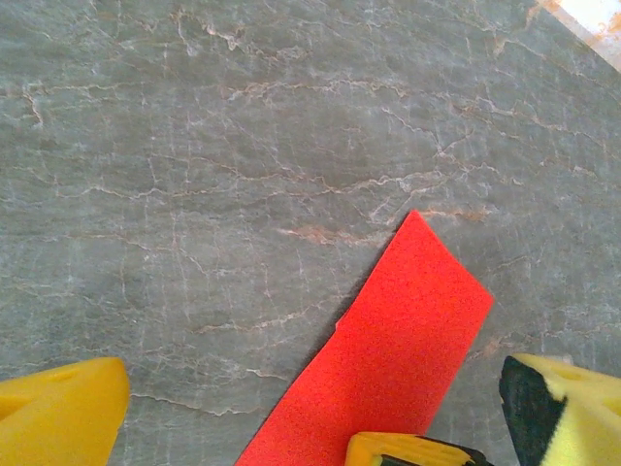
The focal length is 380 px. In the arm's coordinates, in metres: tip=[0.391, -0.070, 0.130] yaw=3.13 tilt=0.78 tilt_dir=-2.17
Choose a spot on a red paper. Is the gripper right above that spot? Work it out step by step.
Red paper: at (380, 378)
Where the gripper would land: (203, 337)
Gap right in the image ≈ 0.109 m
Gap up in the image ≈ -0.030 m
Image right, in the arm's axes = (cos(yaw), sin(yaw)) = (cos(3.13), sin(3.13)) = (-1.000, 0.012)
Image up, in the arm's axes = (-sin(yaw), cos(yaw)) = (-0.012, -1.000)
Move = gap right × image right + gap up × image up = 0.109 × (-1.000, 0.012) + (-0.030) × (-0.012, -1.000) = (-0.109, 0.031) m
Goal = tip + move = (0.391, -0.070) + (-0.109, 0.031) = (0.282, -0.039) m
Length of the move = √((-0.109)² + 0.031²) = 0.113 m
Lined up (within 0.02 m)? 0.113 ≥ 0.02, so no
